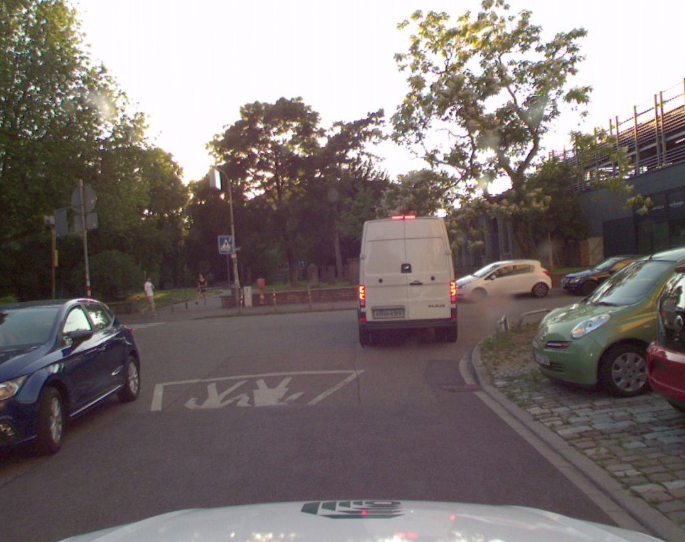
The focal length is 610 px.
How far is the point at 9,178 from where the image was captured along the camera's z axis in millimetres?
34041

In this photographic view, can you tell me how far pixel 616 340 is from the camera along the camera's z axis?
663 centimetres

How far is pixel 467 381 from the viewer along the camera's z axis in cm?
872

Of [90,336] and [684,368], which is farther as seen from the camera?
[90,336]

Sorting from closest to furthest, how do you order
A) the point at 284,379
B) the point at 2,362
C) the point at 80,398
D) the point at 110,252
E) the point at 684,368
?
the point at 684,368 → the point at 2,362 → the point at 80,398 → the point at 284,379 → the point at 110,252

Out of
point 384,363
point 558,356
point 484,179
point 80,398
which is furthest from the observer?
point 484,179

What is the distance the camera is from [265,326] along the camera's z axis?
756 inches

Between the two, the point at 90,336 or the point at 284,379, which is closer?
the point at 90,336

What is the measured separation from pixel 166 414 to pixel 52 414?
1.77 metres

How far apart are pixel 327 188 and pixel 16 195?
74.2 ft

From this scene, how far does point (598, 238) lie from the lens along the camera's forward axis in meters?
40.2

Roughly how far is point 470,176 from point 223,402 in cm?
2010

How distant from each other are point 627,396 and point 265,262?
72.2 m

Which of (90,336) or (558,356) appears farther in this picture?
(558,356)

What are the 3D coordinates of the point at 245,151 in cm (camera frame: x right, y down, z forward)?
(-692, -837, 4348)

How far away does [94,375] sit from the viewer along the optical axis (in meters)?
6.51

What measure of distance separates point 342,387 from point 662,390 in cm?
431

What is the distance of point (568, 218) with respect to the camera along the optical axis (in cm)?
3614

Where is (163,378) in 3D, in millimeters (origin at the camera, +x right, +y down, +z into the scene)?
(-3000, 1781, 10247)

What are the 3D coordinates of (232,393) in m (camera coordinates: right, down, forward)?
(-1.49, 1.66, 8.34)

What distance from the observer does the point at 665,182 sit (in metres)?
32.7

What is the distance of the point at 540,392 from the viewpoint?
741cm

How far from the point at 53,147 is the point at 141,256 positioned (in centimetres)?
1033
